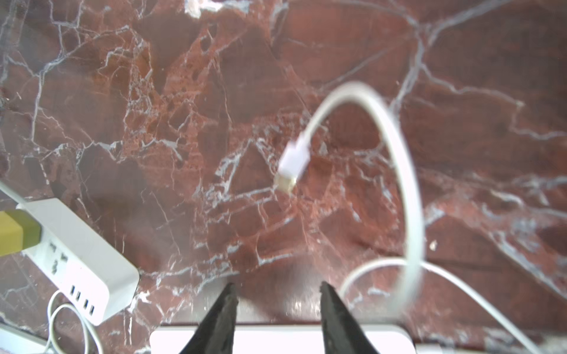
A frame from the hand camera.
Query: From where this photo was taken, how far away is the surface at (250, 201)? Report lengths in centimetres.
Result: 17.1 cm.
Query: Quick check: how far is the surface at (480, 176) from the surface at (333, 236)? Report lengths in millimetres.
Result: 98 mm.
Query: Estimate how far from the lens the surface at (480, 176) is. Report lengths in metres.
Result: 0.123 m.
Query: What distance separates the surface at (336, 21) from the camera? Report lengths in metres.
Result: 0.140 m.
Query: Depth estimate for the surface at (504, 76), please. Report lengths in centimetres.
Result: 11.6 cm.
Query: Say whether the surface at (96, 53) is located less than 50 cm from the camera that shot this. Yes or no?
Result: Yes.
